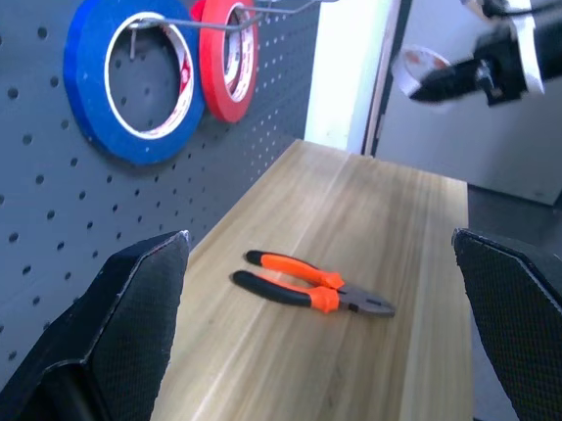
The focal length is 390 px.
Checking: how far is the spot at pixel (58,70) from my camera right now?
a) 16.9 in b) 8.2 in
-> b
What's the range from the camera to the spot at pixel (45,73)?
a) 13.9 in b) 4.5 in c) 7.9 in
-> c
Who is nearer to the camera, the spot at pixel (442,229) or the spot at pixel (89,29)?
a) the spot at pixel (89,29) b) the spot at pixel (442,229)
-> a
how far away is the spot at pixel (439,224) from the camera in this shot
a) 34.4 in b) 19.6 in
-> b
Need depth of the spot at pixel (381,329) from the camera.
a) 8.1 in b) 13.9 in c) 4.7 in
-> b
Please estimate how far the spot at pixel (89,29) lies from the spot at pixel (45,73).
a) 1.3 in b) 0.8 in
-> a
